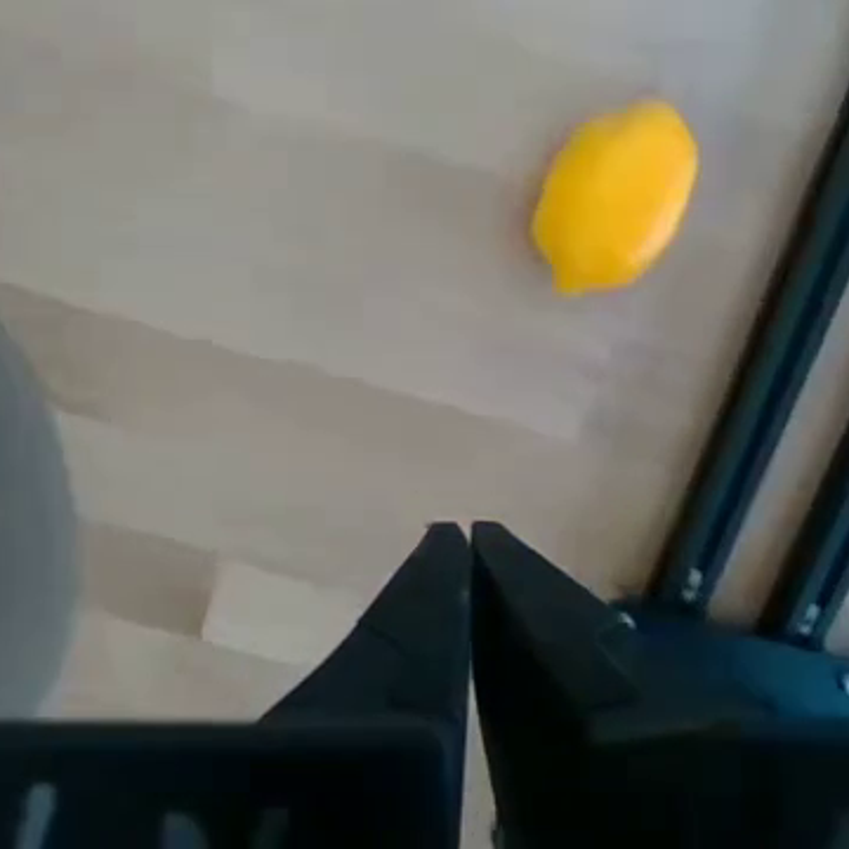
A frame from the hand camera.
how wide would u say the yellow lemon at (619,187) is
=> About 2 inches, judging by the image.
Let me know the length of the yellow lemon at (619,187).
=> 3 inches or so.
